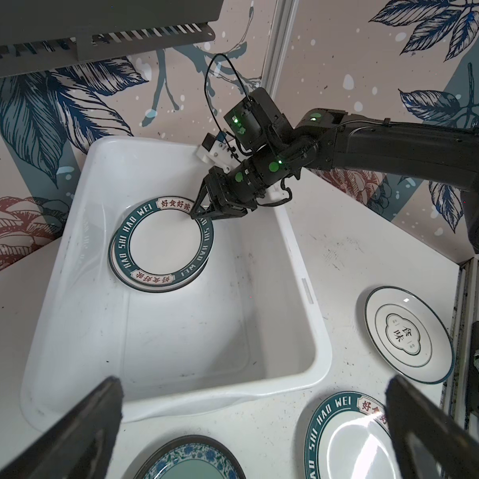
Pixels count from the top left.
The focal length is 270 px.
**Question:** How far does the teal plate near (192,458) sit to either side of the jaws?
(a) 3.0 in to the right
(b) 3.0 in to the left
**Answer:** b

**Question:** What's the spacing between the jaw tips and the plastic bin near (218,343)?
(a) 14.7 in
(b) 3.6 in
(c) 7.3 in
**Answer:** a

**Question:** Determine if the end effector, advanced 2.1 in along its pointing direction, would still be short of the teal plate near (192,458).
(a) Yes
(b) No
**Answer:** a

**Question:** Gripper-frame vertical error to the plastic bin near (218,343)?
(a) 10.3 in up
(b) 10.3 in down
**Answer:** b

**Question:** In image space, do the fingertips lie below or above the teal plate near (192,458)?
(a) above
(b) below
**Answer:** a

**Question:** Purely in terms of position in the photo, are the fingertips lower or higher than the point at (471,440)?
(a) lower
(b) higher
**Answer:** b

